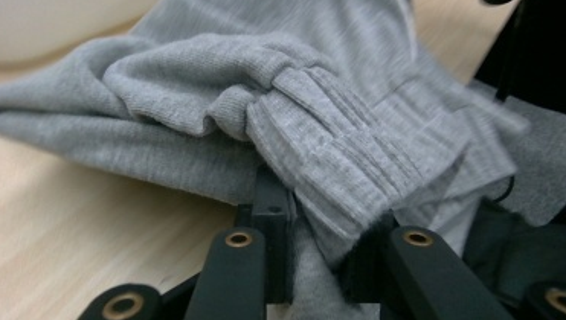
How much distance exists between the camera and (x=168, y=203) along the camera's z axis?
0.521 ft

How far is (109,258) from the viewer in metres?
0.14

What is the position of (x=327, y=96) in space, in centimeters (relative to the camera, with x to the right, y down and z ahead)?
(1.3, -1.8, 9.6)

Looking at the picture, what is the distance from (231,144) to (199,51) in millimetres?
33

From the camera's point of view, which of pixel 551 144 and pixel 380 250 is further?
pixel 551 144

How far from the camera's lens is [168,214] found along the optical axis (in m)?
0.15

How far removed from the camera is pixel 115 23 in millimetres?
215

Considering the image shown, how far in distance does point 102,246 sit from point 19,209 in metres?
0.04

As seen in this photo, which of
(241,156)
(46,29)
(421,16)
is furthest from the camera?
(421,16)

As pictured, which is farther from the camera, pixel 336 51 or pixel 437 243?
pixel 336 51

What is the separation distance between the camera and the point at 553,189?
1.06 m

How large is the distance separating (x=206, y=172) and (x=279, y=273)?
0.05 m

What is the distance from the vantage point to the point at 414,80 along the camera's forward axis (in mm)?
172

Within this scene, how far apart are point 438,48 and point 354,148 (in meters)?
0.24

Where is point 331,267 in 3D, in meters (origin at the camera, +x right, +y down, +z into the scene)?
(0.013, 0.028, 0.086)

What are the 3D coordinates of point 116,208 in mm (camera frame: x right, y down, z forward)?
(-77, 22, 153)

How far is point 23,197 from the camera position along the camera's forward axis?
0.15 metres

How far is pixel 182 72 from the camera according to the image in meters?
0.11

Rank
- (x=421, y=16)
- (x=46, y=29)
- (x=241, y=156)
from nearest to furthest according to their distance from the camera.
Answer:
(x=241, y=156) → (x=46, y=29) → (x=421, y=16)

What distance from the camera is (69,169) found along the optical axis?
16.1 cm

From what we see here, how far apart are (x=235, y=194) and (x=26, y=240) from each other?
0.10 metres

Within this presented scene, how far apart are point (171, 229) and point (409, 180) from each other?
0.11m

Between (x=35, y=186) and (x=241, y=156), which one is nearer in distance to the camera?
(x=241, y=156)
